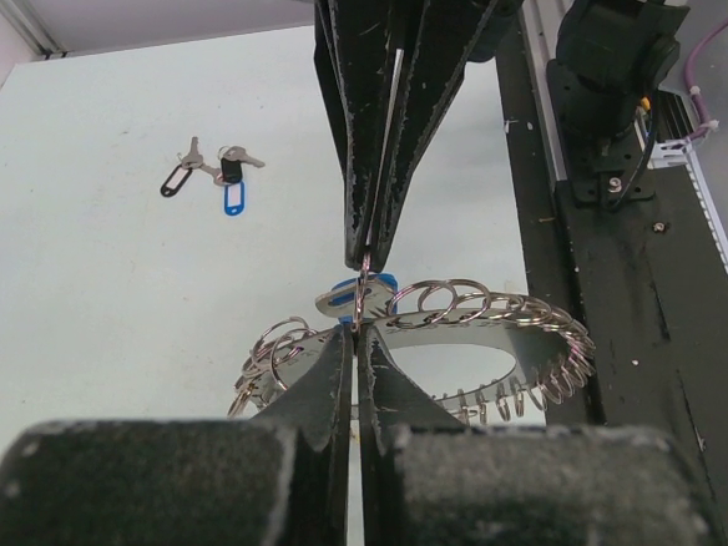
Which of the point at (x=34, y=233) and the point at (x=718, y=382) is the camera farther from?
Answer: point at (x=34, y=233)
depth check: the point at (x=338, y=299) vs the point at (x=229, y=342), which is farther
Answer: point at (x=229, y=342)
The point at (x=682, y=299): less than 80 centimetres from camera? (yes/no)
Answer: yes
For this image, determine the depth of the counter at (x=84, y=288). (in centimeters) Leave out the unit.
Answer: 50.9
Tell me the distance between the camera and the point at (x=296, y=212). (in centimeters) Leave out the unit.
Answer: 51.3
i need the depth for the point at (x=153, y=220)
(in centimeters) Leave out the unit.
Answer: 54.0
Compute the norm of the vector from the counter at (x=84, y=288) to the point at (x=338, y=299). (in centimeters) Leave out the unit.
Answer: 44.3
